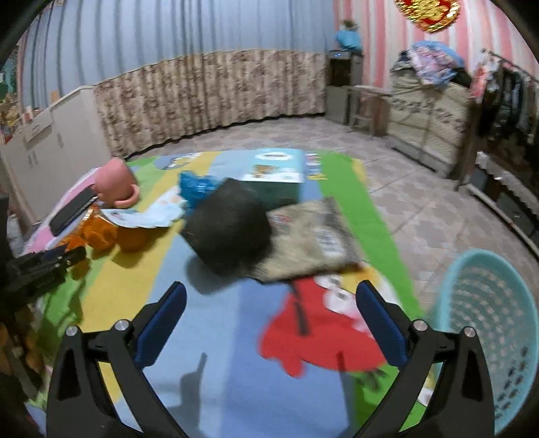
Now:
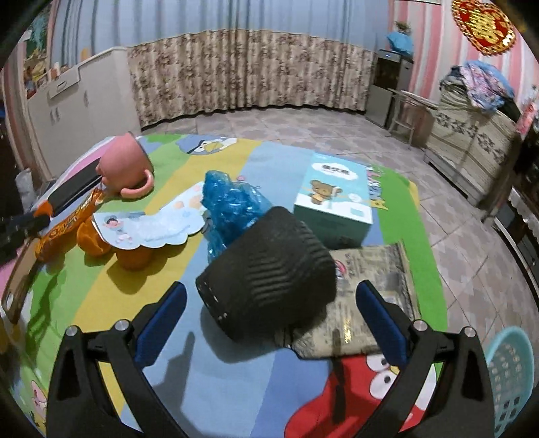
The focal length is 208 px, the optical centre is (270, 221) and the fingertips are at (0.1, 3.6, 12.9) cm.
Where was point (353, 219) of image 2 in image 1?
[284, 182]
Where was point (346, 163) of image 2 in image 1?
[285, 150]
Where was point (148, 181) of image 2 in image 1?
[135, 192]
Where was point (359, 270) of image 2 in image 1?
[297, 217]
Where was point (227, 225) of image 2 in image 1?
[197, 201]
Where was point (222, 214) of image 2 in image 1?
[193, 194]
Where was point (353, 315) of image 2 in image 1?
[299, 247]
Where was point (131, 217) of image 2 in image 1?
[127, 213]
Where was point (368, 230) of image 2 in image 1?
[299, 189]
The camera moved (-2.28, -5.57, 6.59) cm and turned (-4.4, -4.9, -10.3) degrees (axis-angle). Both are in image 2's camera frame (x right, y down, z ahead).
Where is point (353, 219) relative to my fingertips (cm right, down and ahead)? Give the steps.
In image 1: (284, 182)
Lens distortion: small
With the camera's turn undone = (284, 182) rotated by (4.4, 4.9, 10.3) degrees = (311, 170)
Shift in y = 170 - 219 = -49 px
Pixels from centre = 170 - 221 = -51 px
Depth = (focal length * move down - pixels from centre * move ahead) / shift = (208 * (-5.57) - (-51) * 6.59) / (-49) = (-1158.56 - (-336.09)) / (-49) = -822.47 / (-49) = 16.8 cm
Right of the camera ≈ 7.1 cm
Down from the camera ≈ -0.2 cm
Offset = (right, down, depth) - fingertips = (7.1, -0.2, 16.8) - (0.1, 3.6, 12.9) = (7.0, -3.8, 3.9) cm
Would closing now pinch that exact spot? no
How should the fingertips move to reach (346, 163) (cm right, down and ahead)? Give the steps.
In image 1: (285, 150)
Lens distortion: too large to triangulate
Estimated depth ≈ 23.2 cm
Right of the camera ≈ 9.1 cm
Down from the camera ≈ -7.0 cm
Offset = (right, down, depth) - fingertips = (9.1, -7.0, 23.2) - (0.1, 3.6, 12.9) = (9.0, -10.6, 10.3) cm
Would closing now pinch that exact spot? no
